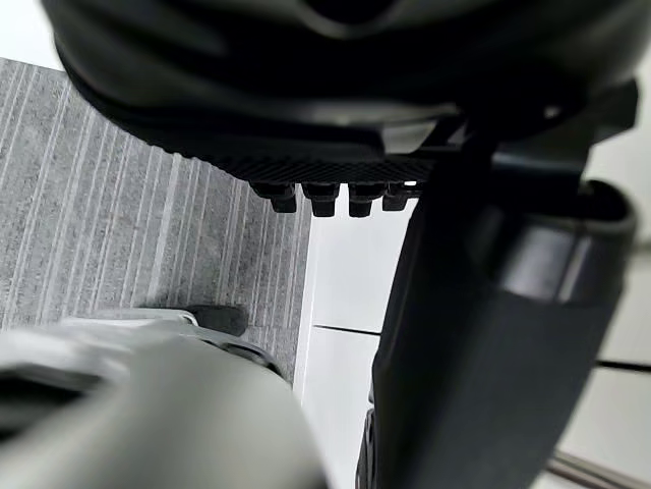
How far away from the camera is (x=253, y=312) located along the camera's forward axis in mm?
618

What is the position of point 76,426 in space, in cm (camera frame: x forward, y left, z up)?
(13.1, 11.5, -7.2)

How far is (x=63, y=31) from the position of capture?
40 mm

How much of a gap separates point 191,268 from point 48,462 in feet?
1.686

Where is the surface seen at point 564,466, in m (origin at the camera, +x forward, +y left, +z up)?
(0.117, -0.086, -0.080)

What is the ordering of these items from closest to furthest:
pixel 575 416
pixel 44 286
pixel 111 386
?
pixel 575 416
pixel 111 386
pixel 44 286

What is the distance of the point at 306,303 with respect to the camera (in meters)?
0.638

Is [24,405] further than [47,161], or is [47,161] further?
[47,161]

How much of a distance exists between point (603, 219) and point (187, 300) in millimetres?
638

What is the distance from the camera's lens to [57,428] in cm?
12.7

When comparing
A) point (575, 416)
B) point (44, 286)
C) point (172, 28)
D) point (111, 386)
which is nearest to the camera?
point (172, 28)

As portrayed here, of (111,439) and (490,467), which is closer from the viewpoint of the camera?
(490,467)

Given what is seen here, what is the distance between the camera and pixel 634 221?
0.154 ft

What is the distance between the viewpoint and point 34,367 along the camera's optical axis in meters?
0.173

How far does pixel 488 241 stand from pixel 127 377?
8.21 inches

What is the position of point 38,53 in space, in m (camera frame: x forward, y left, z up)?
(0.522, 0.539, 0.366)

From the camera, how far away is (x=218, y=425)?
0.569ft

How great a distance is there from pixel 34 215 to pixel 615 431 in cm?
76.4

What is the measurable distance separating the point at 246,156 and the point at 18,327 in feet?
2.243

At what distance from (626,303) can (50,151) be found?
30.93 inches

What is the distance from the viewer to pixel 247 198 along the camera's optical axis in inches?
25.30

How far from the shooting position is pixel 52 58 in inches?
21.16
